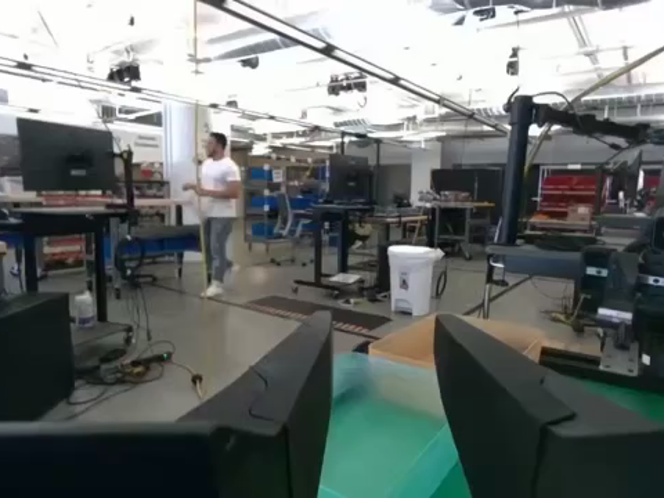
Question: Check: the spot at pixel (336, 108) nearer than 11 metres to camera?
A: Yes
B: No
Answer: A

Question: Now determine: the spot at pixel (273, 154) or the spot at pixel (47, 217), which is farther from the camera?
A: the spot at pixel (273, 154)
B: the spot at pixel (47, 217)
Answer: A

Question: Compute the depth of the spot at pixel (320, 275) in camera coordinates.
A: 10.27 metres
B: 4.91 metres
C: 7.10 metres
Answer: B

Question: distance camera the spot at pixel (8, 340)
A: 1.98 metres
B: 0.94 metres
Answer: A

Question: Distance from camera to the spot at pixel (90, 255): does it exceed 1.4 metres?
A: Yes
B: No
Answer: A

